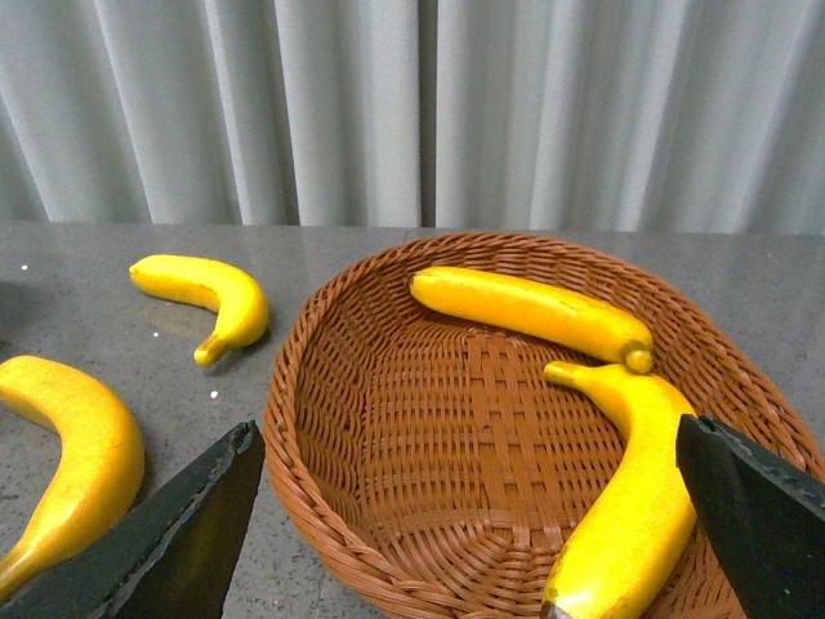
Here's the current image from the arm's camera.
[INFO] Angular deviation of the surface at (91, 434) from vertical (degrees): 87
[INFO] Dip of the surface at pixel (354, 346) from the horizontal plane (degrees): 59
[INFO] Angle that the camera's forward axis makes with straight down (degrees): 61
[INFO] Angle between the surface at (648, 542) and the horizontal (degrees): 15
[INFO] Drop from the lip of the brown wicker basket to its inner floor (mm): 58
